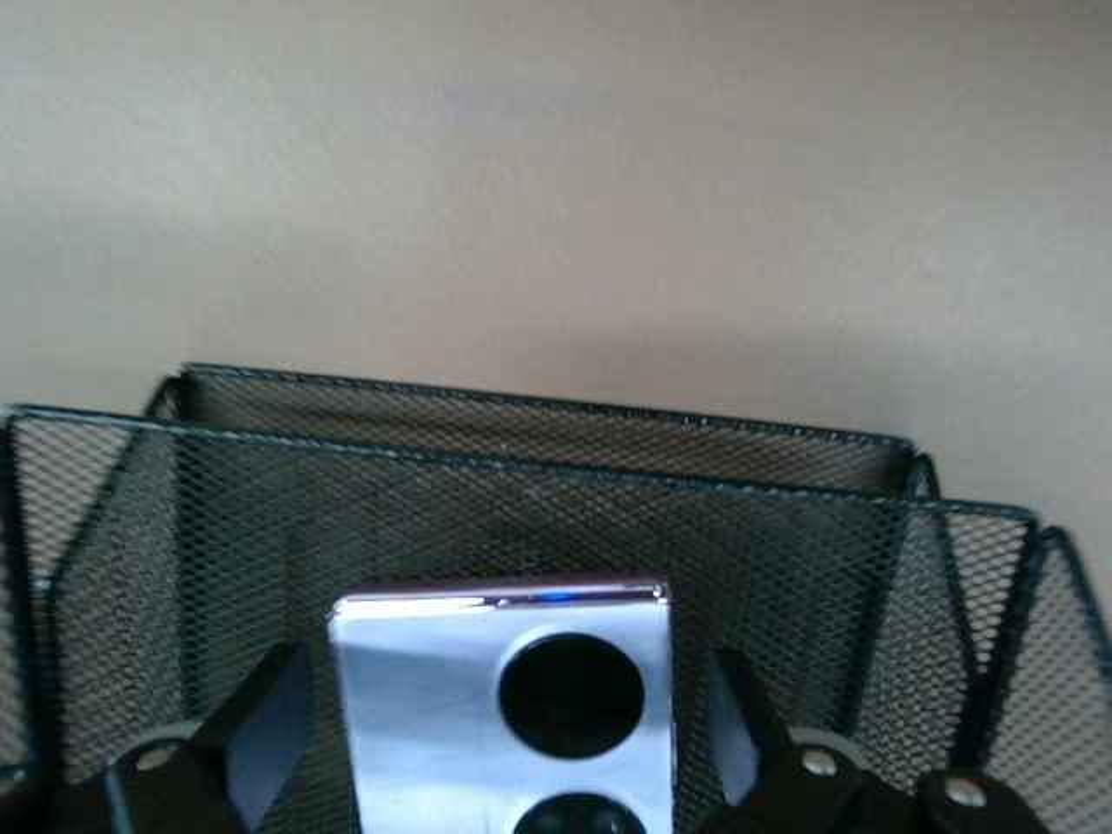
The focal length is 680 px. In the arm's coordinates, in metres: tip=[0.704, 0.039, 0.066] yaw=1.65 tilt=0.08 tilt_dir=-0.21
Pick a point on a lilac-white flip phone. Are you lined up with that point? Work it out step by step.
Lilac-white flip phone: pixel (513, 704)
Spot straight below the gripper: (516, 664)
Error right in the picture ~ 0.001 m
Error up in the picture ~ 0.001 m
Picture right, in the arm's axes = (cos(yaw), sin(yaw)) = (cos(1.65), sin(1.65)) = (-0.079, 0.997)
Picture up, in the arm's axes = (-sin(yaw), cos(yaw)) = (-0.997, -0.079)
Move = error right * picture right + error up * picture up = 0.001 * (-0.079, 0.997) + 0.001 * (-0.997, -0.079) = (-0.001, 0.001) m
Goal = tip + move = (0.704, 0.039) + (-0.001, 0.001) = (0.703, 0.040) m
Distance to move = sqrt((-0.001)**2 + 0.001**2) = 0.001 m
Lined up (within 0.02 m)? 0.001 < 0.02, so yes
